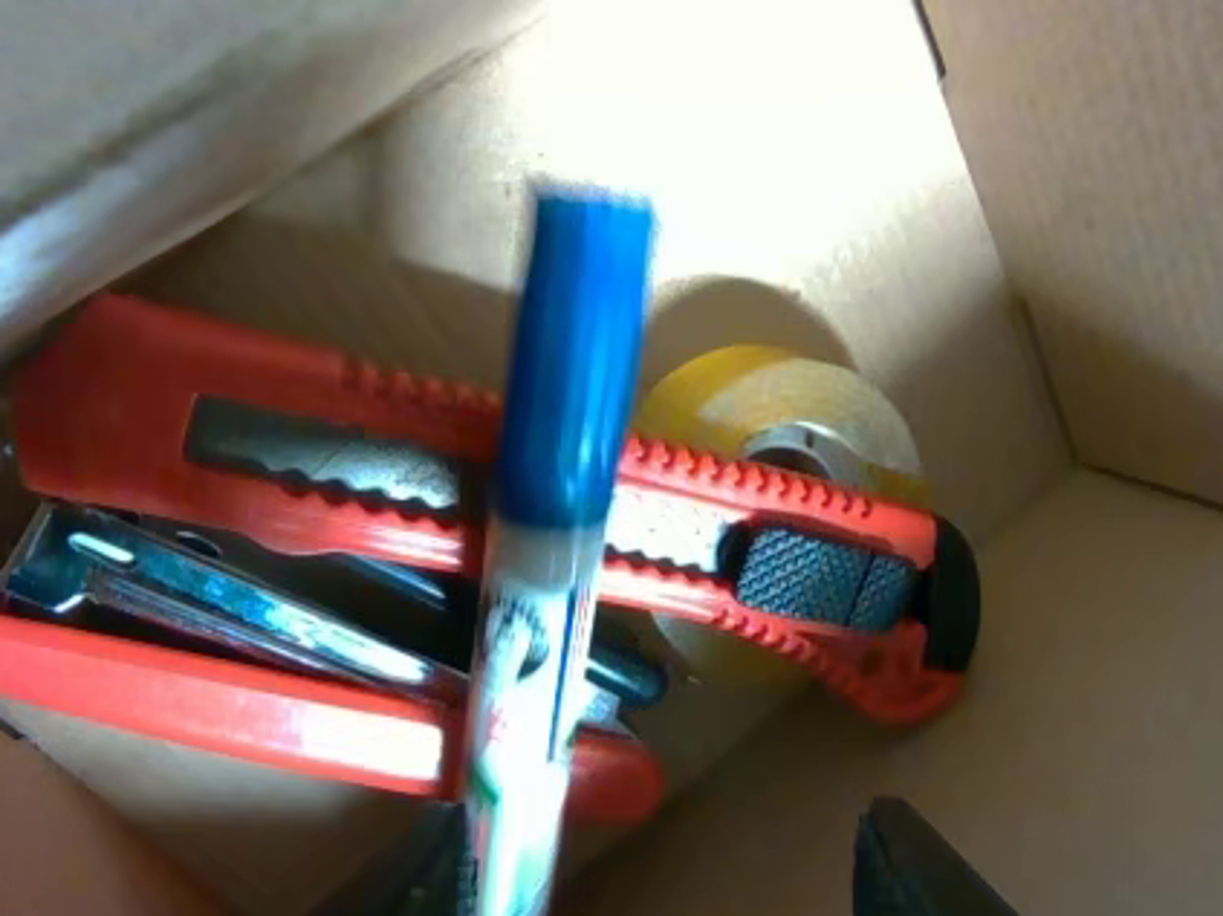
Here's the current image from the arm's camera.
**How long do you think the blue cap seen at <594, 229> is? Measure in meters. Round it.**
approximately 0.04 m

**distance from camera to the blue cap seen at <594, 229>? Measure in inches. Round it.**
approximately 4 in

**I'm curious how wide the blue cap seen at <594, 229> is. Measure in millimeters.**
approximately 14 mm

